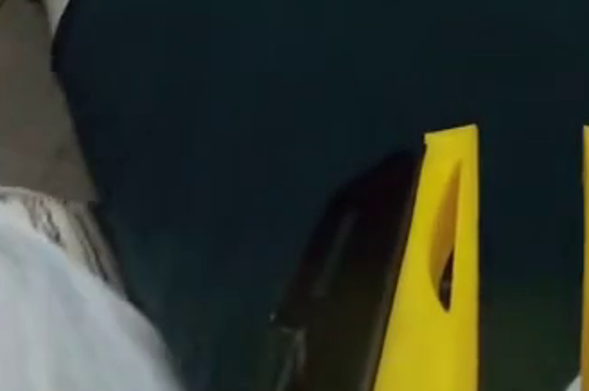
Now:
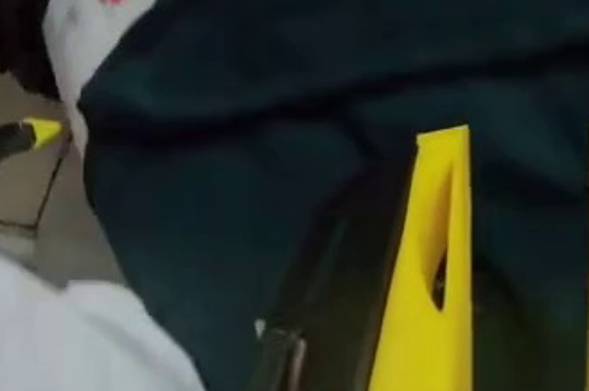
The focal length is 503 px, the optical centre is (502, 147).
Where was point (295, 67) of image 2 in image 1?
out of view
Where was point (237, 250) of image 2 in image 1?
[212, 122]
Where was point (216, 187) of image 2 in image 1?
[202, 63]
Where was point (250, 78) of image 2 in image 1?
out of view
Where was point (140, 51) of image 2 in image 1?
out of view
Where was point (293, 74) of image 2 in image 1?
out of view
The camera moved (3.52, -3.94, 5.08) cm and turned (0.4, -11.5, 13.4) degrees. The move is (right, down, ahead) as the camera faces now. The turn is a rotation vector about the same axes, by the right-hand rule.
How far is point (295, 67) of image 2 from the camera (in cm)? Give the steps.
Match in image 1: out of view, so can't triangulate
Estimated depth ≈ 28.8 cm
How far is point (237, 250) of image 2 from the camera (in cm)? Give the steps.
Match in image 1: (212, 122)
Lens distortion: too large to triangulate
Estimated depth ≈ 27.8 cm
